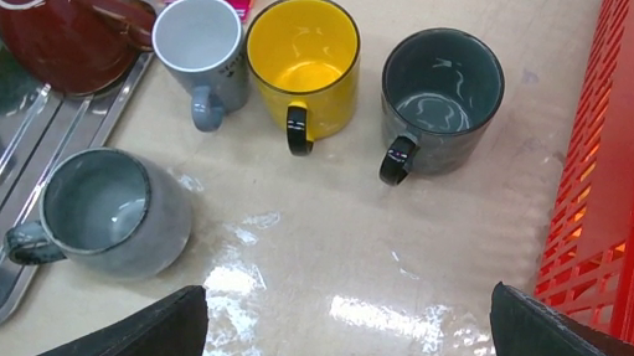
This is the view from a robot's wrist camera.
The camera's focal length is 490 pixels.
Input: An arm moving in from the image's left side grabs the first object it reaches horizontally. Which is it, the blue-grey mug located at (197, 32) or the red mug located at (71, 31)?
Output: the red mug
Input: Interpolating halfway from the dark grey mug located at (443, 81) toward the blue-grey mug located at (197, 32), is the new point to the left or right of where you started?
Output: left
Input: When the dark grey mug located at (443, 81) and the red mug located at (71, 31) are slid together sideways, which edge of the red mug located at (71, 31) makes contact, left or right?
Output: right
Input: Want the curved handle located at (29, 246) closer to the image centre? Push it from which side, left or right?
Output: left
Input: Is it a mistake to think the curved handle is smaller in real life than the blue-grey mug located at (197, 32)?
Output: no
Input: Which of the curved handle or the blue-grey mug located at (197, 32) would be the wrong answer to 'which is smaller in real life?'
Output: the blue-grey mug
